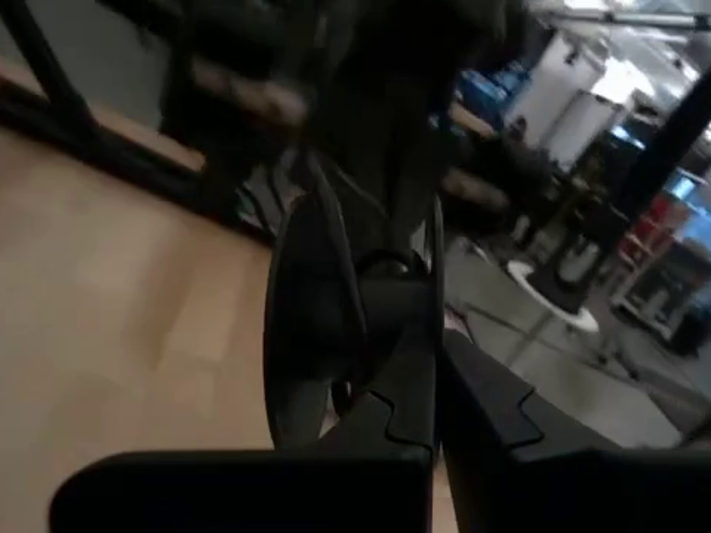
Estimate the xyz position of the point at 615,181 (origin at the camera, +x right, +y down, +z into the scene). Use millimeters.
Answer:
(881, -288, 1570)

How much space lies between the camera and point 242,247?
0.55 meters

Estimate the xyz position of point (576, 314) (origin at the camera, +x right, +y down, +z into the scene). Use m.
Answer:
(0.811, 0.176, 1.707)

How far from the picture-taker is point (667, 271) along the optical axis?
3.57 meters

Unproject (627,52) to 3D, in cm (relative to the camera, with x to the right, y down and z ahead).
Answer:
(246.7, -194.2, 418.8)

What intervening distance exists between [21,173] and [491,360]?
506 millimetres

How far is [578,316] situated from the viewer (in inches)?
67.07

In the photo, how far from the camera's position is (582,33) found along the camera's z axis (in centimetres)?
437.9

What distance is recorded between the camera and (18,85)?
54.4cm

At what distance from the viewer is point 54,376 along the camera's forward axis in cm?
30.6

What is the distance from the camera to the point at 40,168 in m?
0.48

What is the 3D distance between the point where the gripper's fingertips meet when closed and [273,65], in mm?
142

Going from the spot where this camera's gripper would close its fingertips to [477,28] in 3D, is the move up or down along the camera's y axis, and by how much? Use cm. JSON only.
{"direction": "up", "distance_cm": 11.9}

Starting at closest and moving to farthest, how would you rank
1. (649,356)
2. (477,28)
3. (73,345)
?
(477,28), (73,345), (649,356)

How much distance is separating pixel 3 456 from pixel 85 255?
0.19 m

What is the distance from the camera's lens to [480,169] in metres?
0.24

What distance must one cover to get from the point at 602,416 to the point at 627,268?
1.63 meters

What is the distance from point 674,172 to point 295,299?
171.0 cm

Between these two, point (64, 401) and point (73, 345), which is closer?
point (64, 401)

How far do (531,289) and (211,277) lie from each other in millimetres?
1429

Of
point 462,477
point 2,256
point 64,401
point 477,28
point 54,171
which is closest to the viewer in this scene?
point 462,477

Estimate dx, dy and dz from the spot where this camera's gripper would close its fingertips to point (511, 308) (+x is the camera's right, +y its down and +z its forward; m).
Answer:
(1.110, 0.285, 3.290)

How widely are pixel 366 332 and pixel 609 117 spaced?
16.277 feet

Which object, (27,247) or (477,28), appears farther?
(27,247)

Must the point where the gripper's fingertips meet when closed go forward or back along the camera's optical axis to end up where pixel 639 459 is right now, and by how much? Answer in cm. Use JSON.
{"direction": "back", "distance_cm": 7.4}

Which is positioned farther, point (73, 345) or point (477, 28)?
point (73, 345)

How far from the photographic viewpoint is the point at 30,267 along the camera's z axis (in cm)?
37.0
